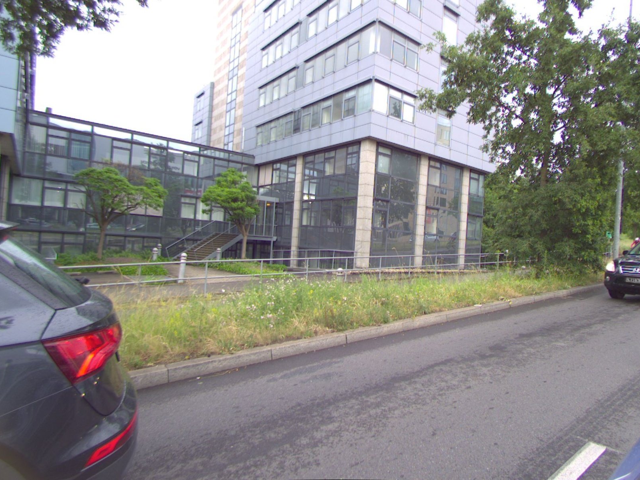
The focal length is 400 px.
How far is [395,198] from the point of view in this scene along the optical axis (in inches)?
1005

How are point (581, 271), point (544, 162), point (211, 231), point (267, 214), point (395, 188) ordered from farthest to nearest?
point (267, 214) > point (211, 231) > point (395, 188) > point (544, 162) > point (581, 271)

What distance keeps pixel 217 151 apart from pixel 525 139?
26.7m

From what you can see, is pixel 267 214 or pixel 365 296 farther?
pixel 267 214

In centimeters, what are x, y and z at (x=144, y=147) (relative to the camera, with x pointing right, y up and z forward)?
(-1369, 696, 3165)

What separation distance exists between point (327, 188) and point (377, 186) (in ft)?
13.4

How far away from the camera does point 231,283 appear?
1757cm

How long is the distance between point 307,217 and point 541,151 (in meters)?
18.6

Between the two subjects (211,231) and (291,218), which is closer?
(291,218)

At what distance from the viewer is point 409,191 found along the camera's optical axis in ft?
86.6

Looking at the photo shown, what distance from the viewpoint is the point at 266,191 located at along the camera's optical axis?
114 feet

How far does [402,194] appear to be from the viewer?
2588 centimetres

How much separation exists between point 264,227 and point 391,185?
448 inches

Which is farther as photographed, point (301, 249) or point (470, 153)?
point (470, 153)

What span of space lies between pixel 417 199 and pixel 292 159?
36.8 ft

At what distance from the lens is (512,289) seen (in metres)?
9.47

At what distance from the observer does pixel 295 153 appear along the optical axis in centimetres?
3005

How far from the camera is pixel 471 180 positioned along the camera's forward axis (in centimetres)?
3032

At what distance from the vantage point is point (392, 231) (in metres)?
25.5

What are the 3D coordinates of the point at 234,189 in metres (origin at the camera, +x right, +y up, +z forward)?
(-5.38, 3.08, 25.34)

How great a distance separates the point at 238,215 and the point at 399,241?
10845 millimetres

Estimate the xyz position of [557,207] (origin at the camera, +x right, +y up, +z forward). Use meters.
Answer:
(7.73, 1.01, 12.55)

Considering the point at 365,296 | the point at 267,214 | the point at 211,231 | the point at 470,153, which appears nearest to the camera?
the point at 365,296
